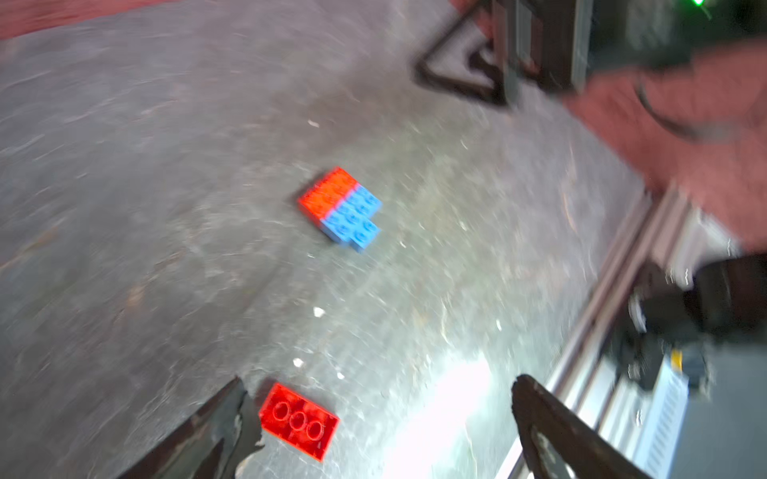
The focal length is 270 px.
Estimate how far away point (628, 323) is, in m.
0.360
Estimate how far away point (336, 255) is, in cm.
31.2
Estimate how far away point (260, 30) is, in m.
0.415
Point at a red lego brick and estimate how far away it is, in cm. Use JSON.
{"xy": [294, 418], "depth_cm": 23.1}
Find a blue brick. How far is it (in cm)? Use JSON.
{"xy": [366, 233], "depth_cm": 30.8}
